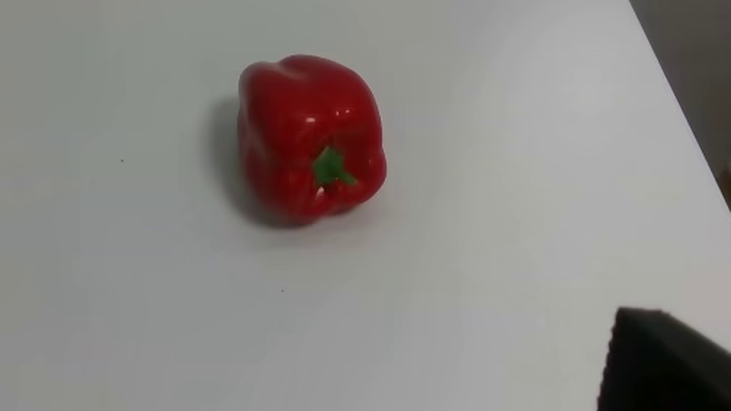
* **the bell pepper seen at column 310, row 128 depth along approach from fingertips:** 0.292 meters
